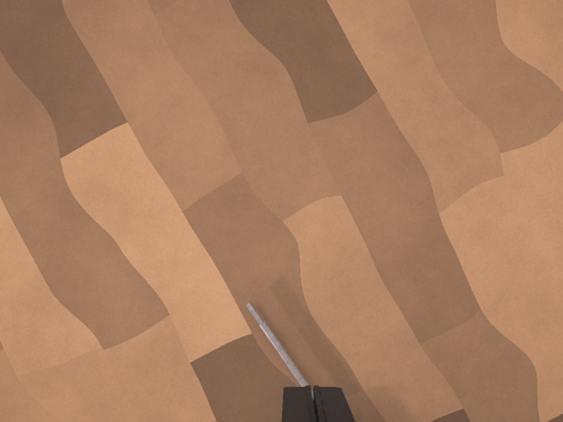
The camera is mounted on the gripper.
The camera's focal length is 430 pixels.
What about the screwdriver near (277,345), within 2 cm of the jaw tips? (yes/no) no
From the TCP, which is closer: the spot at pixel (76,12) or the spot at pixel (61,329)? spot at pixel (61,329)
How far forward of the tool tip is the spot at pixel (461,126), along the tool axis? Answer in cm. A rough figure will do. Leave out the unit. 6
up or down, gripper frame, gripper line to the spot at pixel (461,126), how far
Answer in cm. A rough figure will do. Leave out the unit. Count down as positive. -8
